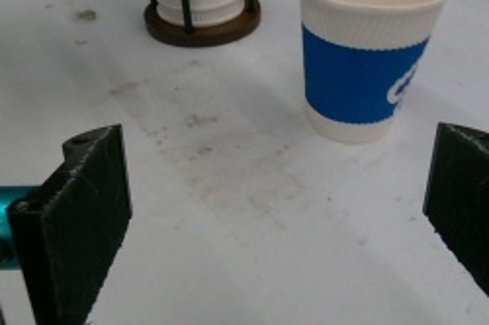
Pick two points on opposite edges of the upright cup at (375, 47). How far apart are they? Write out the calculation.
True span: about 6.4 cm
Endpoints: (304, 47), (425, 47)
Apparent span = 425 - 304 = 121 px
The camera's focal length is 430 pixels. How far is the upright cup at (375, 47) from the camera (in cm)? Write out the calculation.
Depth = focal length * true span / apparent span = 430 * 6.4 / 121 = 22.7 cm
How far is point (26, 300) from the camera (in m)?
0.197
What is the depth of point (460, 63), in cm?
33.3
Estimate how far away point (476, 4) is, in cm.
40.8
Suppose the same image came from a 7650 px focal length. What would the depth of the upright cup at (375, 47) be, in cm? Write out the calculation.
Depth = focal length * true span / apparent span = 7650 * 6.4 / 121 = 404.6 cm
